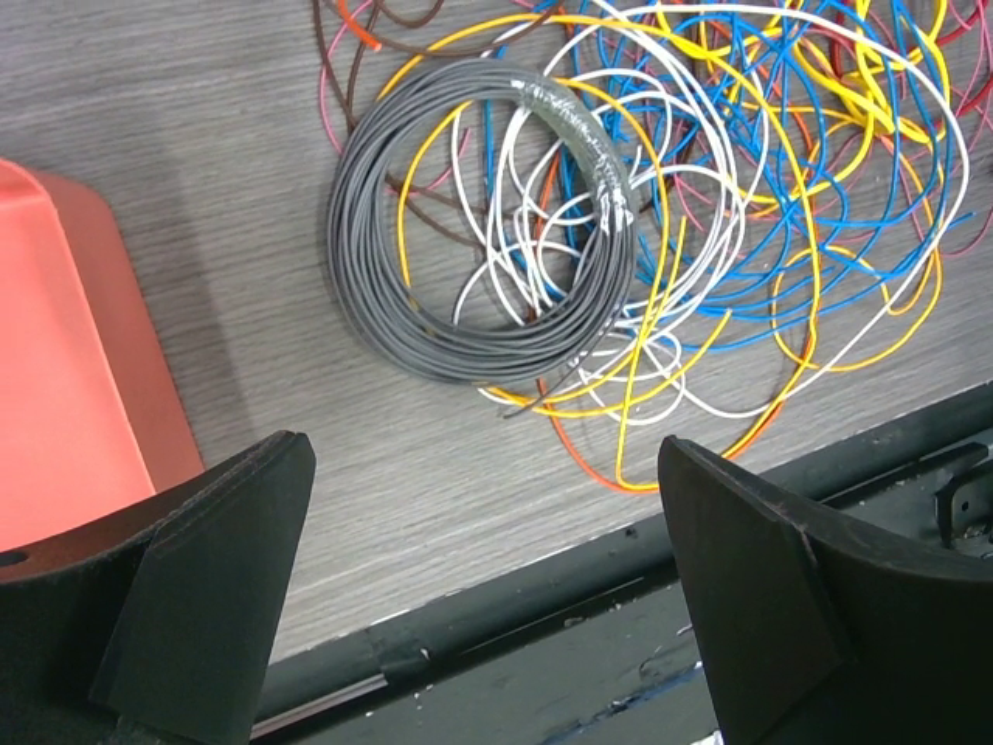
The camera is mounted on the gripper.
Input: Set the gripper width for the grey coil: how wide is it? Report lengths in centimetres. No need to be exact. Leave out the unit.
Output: 11
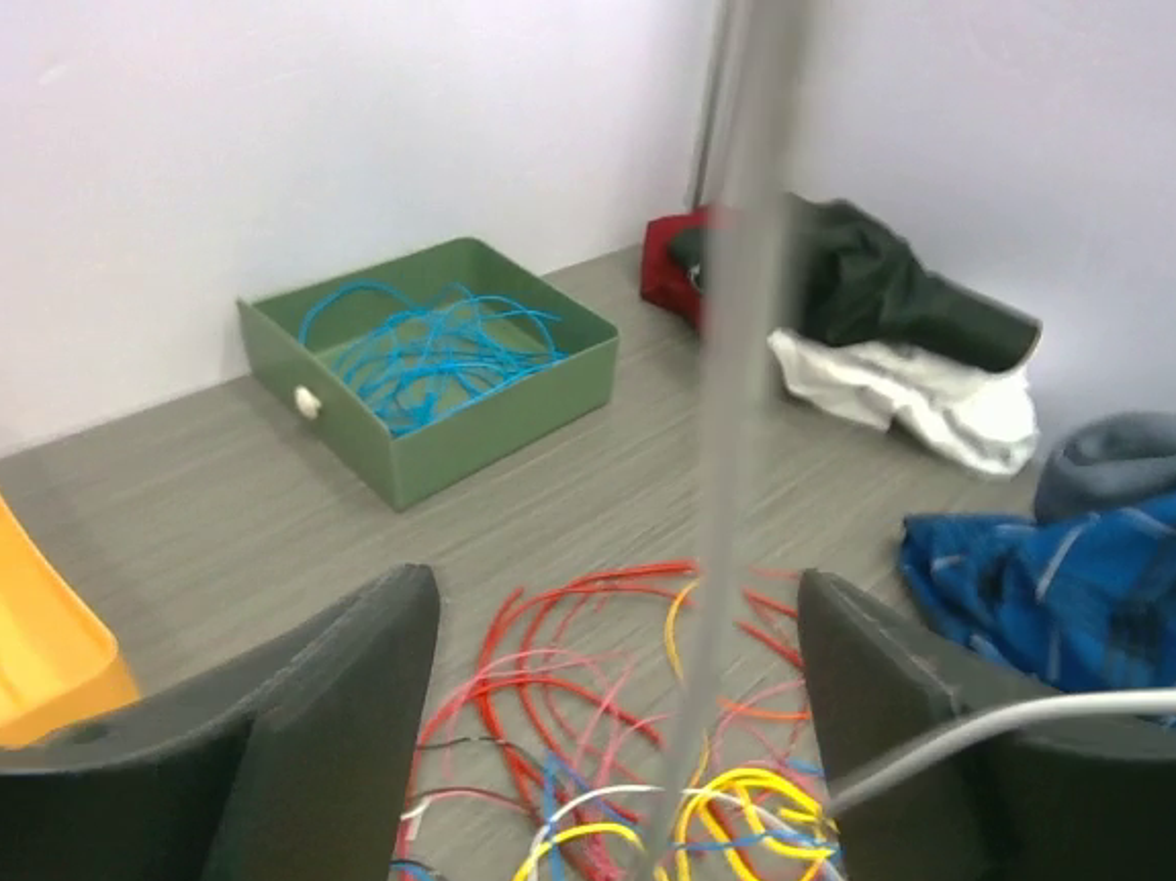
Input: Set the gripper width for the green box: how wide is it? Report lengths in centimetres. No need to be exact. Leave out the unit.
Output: 21
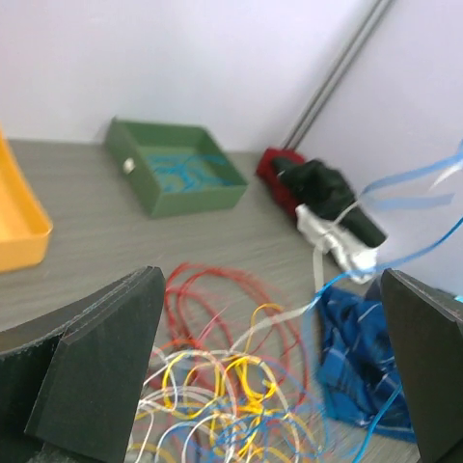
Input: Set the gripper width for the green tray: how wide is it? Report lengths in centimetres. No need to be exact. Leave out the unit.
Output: 22
